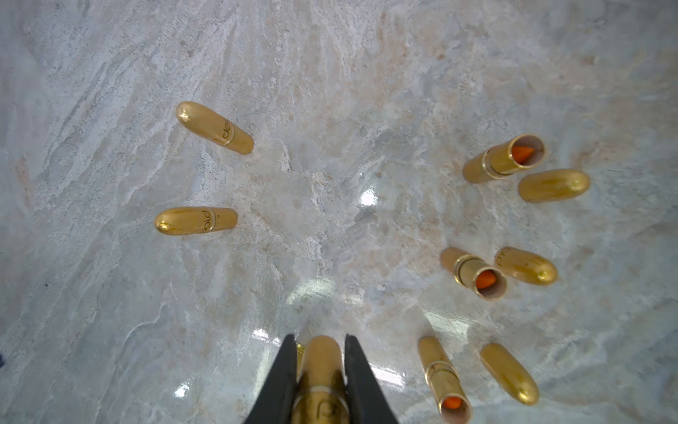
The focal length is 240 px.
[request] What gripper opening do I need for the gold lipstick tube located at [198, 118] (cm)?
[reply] Around 1.8 centimetres, I'd say.
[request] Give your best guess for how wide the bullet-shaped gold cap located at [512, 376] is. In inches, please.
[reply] The bullet-shaped gold cap located at [512, 376]: about 0.7 inches.
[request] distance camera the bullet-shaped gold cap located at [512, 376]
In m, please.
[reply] It's roughly 0.144 metres from the lens.
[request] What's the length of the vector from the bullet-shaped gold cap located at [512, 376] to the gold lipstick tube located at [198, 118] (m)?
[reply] About 0.243 metres, straight-line.
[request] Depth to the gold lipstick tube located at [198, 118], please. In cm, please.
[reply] 14.9 centimetres or so.
